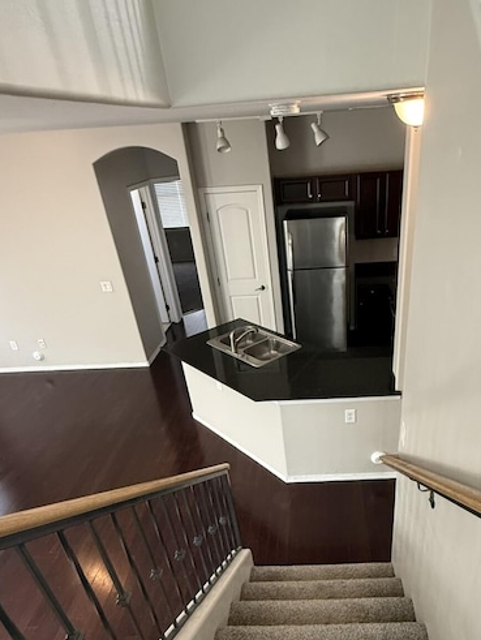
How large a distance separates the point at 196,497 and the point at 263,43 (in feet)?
6.77

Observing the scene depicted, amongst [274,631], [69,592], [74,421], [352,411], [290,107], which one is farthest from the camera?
[74,421]

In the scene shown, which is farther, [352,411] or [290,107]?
[352,411]

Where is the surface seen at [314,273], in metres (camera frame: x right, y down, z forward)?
(0.90, -0.50, 5.82)

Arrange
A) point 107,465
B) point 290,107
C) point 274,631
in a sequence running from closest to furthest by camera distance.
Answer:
1. point 274,631
2. point 290,107
3. point 107,465

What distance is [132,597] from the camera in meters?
2.98

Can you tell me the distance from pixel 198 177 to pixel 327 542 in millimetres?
4040

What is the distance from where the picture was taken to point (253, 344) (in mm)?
4607

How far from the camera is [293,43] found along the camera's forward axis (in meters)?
2.16

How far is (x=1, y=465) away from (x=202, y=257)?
301cm

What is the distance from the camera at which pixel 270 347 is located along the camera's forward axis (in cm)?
460

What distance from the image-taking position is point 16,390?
248 inches

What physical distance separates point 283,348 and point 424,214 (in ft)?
8.53

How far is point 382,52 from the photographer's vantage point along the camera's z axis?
2.10 m

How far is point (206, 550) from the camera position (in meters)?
2.53

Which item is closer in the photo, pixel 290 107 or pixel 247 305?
pixel 290 107

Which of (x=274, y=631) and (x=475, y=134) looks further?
(x=274, y=631)

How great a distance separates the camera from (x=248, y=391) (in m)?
3.87

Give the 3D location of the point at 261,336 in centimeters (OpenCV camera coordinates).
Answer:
(22, 20, 469)

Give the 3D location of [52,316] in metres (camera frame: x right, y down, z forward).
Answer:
(-2.26, 0.04, 6.41)

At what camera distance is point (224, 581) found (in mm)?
2365

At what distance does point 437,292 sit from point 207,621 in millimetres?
1636

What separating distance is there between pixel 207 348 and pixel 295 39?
298 cm
